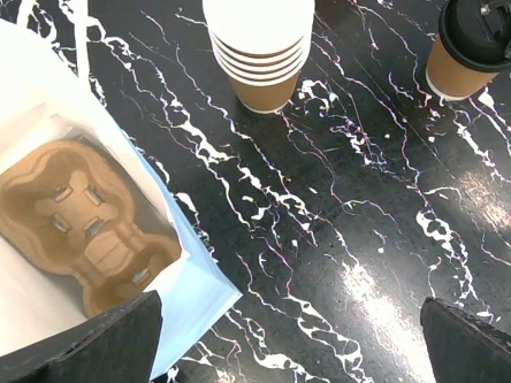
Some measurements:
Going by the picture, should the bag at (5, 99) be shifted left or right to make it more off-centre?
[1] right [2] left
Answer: 2
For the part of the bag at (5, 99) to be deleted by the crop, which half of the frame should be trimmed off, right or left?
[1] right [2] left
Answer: 2
